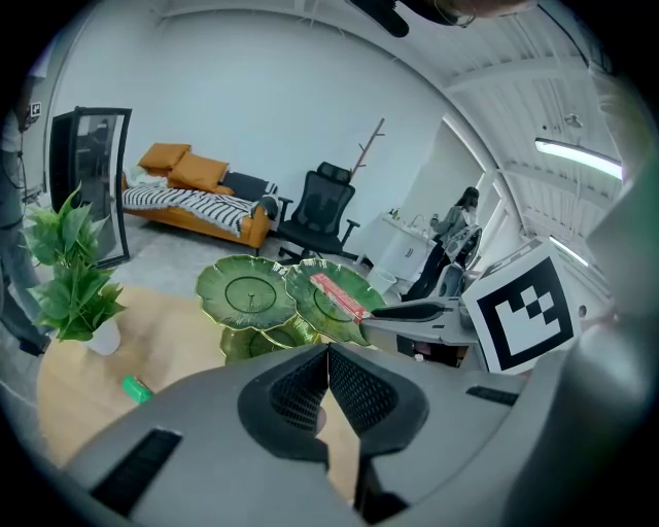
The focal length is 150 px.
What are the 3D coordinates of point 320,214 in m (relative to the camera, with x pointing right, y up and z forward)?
(-0.071, 0.515, 1.496)

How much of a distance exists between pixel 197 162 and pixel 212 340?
1.846 m

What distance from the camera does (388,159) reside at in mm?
1623

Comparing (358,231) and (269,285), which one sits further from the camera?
(358,231)

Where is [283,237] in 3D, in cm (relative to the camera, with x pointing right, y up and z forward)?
(-31.7, 21.1, 108.5)

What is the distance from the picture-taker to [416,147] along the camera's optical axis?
1.577 m

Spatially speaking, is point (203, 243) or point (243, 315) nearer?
point (243, 315)

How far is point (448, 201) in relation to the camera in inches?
81.62

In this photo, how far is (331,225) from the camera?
152.4cm

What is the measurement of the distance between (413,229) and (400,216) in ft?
0.848

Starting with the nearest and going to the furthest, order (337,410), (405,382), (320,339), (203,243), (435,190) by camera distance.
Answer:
(405,382), (337,410), (320,339), (203,243), (435,190)

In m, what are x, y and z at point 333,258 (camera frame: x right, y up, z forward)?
(0.070, 0.105, 2.098)

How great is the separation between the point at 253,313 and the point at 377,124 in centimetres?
218.1

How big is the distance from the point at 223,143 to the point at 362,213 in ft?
6.045

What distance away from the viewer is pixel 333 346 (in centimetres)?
9.9

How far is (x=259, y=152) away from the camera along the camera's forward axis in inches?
54.57

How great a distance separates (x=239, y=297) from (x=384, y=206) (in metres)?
2.099

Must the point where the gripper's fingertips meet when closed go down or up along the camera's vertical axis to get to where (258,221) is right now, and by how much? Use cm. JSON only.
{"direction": "up", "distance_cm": 41.6}

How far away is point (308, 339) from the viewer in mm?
394

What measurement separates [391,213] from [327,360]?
2.178m

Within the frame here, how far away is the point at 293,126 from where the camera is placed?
1.299 meters

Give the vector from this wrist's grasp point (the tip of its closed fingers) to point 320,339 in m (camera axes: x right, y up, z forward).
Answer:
(-0.027, -0.142, 0.289)

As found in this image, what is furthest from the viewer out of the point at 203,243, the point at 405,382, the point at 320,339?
the point at 203,243

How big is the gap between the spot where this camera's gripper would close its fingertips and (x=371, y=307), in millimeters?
151

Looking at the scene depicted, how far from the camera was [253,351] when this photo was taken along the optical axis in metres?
0.327

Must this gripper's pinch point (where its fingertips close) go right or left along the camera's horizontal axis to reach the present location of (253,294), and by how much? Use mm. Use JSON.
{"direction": "left", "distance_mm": 155}

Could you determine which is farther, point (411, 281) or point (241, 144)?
point (411, 281)
